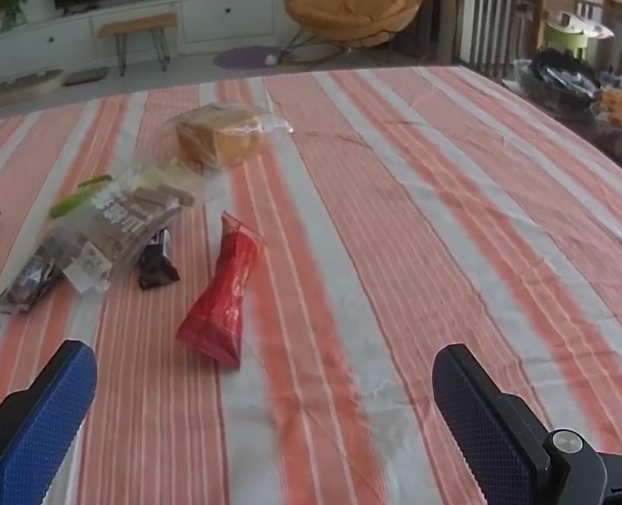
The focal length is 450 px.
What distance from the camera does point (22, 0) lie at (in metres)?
2.161

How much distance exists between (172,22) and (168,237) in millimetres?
2453

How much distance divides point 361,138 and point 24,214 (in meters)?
0.387

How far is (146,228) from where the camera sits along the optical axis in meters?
0.326

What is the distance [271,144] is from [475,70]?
216.4 cm

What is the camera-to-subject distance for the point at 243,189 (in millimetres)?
427

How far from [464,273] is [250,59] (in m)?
2.451

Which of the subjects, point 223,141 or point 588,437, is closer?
point 588,437

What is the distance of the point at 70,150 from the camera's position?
0.500 meters

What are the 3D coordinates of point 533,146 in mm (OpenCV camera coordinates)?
(287, -129, 511)

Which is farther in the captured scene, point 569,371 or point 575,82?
point 575,82

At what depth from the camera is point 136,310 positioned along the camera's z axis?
11.82 inches

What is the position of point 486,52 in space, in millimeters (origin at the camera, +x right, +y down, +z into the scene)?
(950, -1021, 2056)

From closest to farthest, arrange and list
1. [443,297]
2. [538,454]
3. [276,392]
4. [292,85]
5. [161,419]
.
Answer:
[538,454] < [161,419] < [276,392] < [443,297] < [292,85]

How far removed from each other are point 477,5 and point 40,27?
2.641 m

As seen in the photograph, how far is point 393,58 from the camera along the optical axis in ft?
7.983

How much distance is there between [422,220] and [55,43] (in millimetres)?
2884

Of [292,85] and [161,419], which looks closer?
[161,419]

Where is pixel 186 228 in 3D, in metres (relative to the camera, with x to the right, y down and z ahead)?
(-0.108, -0.021, 0.377)

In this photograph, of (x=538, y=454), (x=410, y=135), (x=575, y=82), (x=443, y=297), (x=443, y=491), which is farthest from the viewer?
(x=575, y=82)

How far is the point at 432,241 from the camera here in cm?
36.5

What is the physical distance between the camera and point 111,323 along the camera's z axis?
289 millimetres

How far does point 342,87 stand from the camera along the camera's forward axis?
26.03 inches
